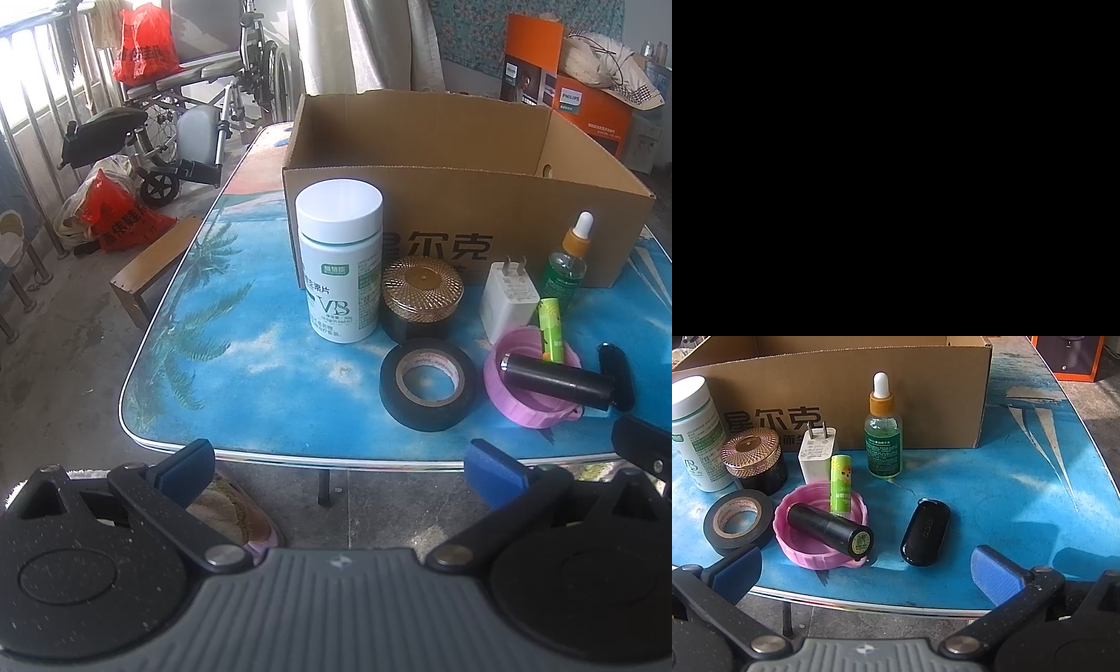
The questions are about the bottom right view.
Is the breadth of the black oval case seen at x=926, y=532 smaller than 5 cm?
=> Yes.
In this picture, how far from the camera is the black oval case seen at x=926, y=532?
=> 243 mm.
